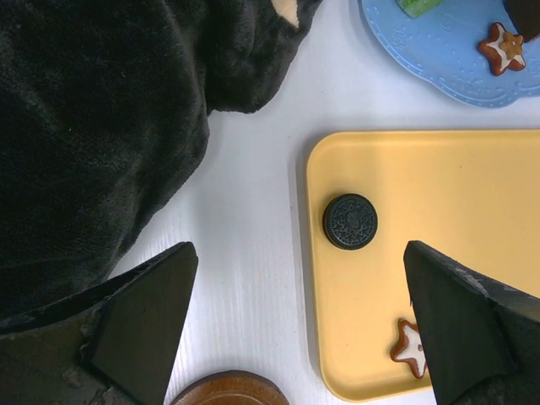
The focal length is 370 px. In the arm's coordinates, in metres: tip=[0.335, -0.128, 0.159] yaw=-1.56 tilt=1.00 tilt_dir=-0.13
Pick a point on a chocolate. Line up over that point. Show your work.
Chocolate: pixel (538, 16)
Where the gripper would land: (262, 245)
Offset right in the image ≈ 0.256 m
Offset up in the image ≈ 0.210 m
Image right, in the arm's axes = (cos(yaw), sin(yaw)) = (cos(-1.56), sin(-1.56)) = (0.011, -1.000)
Image up, in the arm's axes = (-sin(yaw), cos(yaw)) = (1.000, 0.011)
Move = offset right × image right + offset up × image up = 0.256 × (0.011, -1.000) + 0.210 × (1.000, 0.011) = (0.213, -0.254) m
New position = tip + move = (0.335, -0.128) + (0.213, -0.254) = (0.548, -0.382) m
Length of the move = √(0.213² + (-0.254)²) = 0.331 m
Already lined up (within 0.02 m)? 0.331 ≥ 0.02, so no
